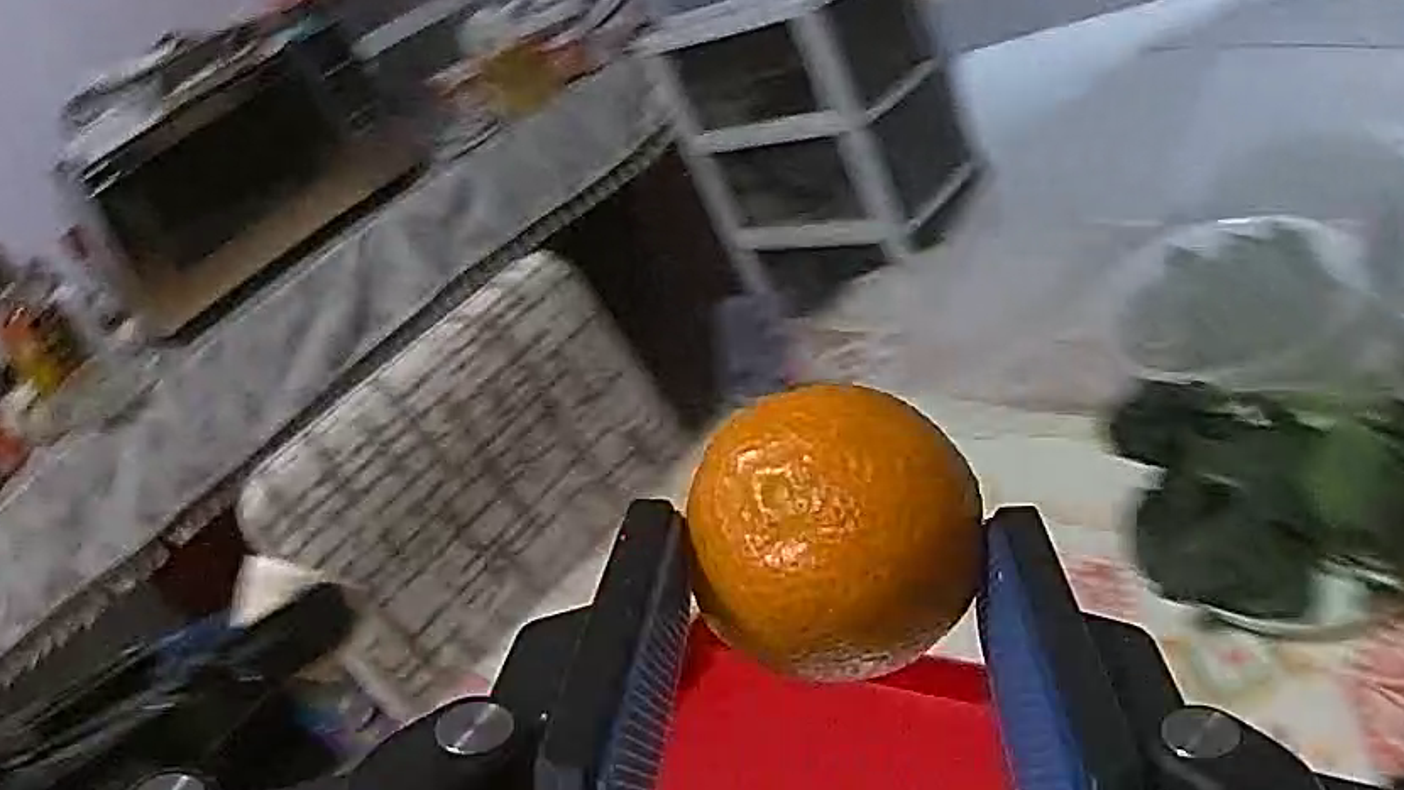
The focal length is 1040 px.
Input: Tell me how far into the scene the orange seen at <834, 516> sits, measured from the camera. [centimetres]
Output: About 10.8 centimeters.
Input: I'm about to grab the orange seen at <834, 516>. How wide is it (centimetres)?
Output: About 3.3 centimeters.
